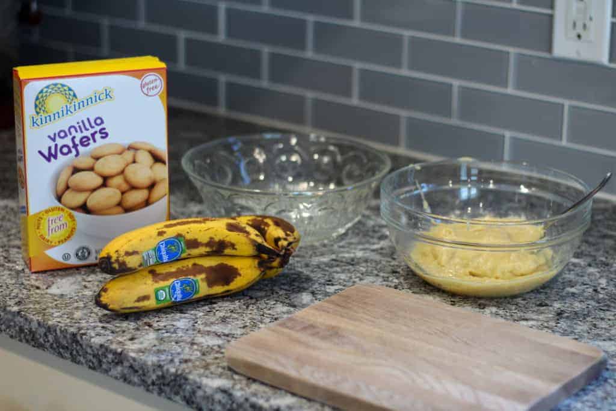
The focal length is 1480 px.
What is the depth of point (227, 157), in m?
1.741
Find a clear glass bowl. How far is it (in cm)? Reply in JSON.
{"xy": [491, 239], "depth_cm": 146.5}
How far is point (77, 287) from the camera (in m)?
1.470
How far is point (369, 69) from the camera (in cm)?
188.9
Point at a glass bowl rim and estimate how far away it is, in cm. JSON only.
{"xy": [477, 222], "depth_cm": 141.1}
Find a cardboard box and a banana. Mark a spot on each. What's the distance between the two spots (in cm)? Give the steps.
Cardboard box: pixel (88, 156), depth ≈ 147.5 cm
Banana: pixel (185, 243), depth ≈ 141.3 cm
Offset in the image plane ≈ 13.2 cm
Depth offset = 147.5 - 141.3 = 6.2 cm
Straight-line distance = sqrt(offset in the image plane^2 + depth offset^2) = sqrt(13.2^2 + 6.2^2) = 14.6 cm
